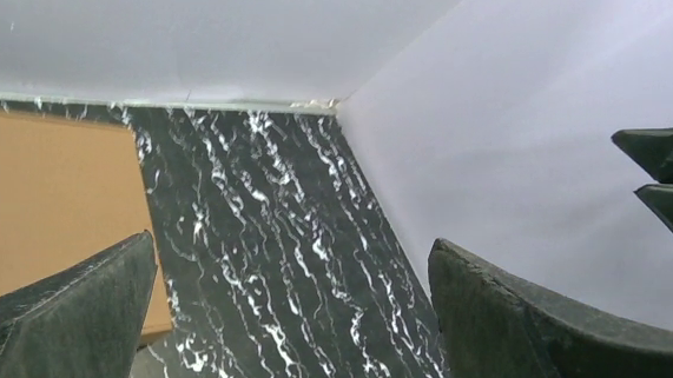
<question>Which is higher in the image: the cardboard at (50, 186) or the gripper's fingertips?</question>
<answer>The cardboard at (50, 186) is higher in the image.</answer>
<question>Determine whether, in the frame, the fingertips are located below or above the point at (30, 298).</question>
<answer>The fingertips appear above the point at (30, 298) in the frame.</answer>
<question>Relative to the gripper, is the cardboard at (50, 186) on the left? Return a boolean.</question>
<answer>True</answer>
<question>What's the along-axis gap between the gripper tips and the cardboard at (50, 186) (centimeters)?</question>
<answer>Still 22.8 cm.</answer>
